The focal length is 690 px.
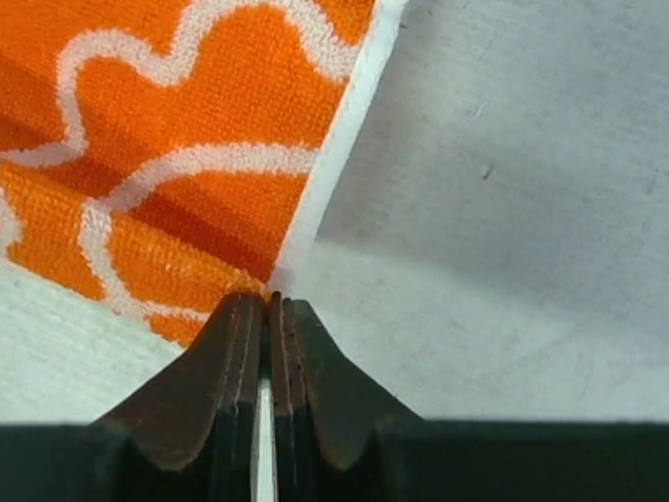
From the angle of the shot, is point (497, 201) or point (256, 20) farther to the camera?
point (497, 201)

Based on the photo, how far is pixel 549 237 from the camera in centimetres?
18.4

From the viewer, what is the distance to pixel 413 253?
0.629ft

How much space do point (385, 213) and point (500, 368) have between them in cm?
5.8

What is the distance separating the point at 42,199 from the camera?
0.139 m

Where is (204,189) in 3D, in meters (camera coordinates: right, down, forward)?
(-0.030, -0.014, 0.156)

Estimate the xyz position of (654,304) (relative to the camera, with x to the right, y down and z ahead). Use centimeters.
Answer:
(8.3, 1.4, 18.8)

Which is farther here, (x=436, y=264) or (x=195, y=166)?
(x=436, y=264)

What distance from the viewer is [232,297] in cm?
13.6

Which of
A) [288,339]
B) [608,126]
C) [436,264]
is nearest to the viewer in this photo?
[288,339]

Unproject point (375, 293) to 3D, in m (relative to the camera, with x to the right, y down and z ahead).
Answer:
(0.011, 0.012, 0.200)

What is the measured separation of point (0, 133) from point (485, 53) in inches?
4.55

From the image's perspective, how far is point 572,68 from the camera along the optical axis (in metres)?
0.163

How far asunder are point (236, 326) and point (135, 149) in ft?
0.197

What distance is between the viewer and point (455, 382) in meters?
0.209

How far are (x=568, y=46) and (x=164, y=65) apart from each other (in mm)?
93

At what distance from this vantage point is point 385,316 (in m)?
0.202

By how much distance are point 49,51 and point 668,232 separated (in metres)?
0.156

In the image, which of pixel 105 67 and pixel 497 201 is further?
pixel 497 201

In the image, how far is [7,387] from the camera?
24.4cm

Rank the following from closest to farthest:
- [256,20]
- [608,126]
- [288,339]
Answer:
[288,339] < [256,20] < [608,126]

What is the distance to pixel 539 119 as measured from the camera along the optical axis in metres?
0.170

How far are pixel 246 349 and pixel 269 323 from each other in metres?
0.028
